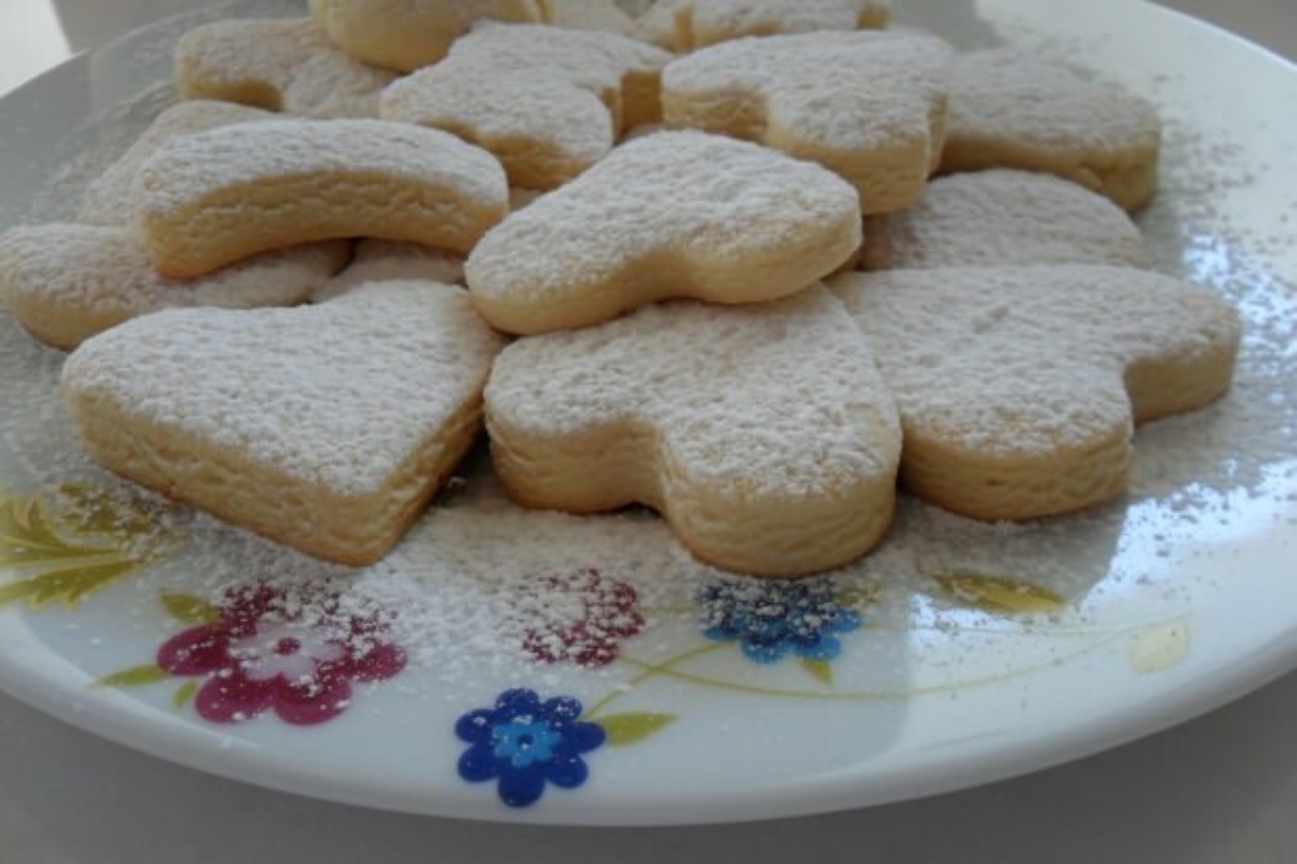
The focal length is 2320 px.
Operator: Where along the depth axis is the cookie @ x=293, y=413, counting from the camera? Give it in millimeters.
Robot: 300 mm.
